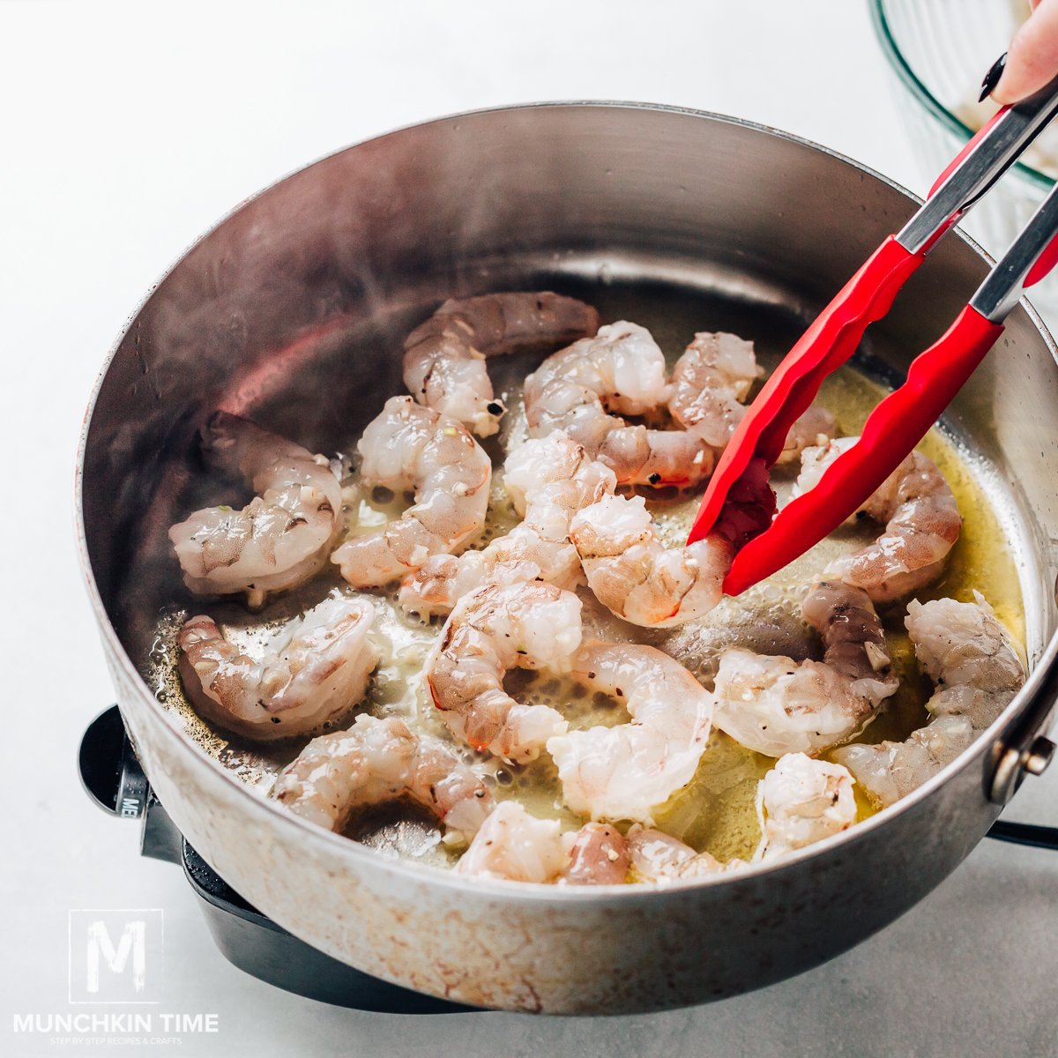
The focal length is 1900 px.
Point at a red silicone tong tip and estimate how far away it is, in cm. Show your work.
Position in the image: (805, 376)
Opposite edges: (689, 541), (900, 245)
Size in pixels = √((900 − 689)² + (541 − 245)²) = 364 px
Physical size ≈ 9.1 cm
Depth = focal length × physical size / size in pixels = 1900 × 9.1 / 364 = 47.5 cm
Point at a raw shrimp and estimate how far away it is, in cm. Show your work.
Position in the image: (381, 777)
Opposite edges: (284, 768), (487, 787)
Size in pixels = √((487 − 284)² + (787 − 768)²) = 204 px
Physical size ≈ 5.0 cm
Depth = focal length × physical size / size in pixels = 1900 × 5.0 / 204 = 46.6 cm
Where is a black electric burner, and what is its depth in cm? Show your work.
Position in the image: (222, 899)
Opposite edges: (79, 756), (466, 1010)
Size in pixels = √((466 − 79)² + (1010 − 756)²) = 463 px
Physical size ≈ 11.7 cm
Depth = focal length × physical size / size in pixels = 1900 × 11.7 / 463 = 48.0 cm
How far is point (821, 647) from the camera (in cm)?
50.6
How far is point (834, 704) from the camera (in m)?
0.476
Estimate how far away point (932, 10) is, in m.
0.668
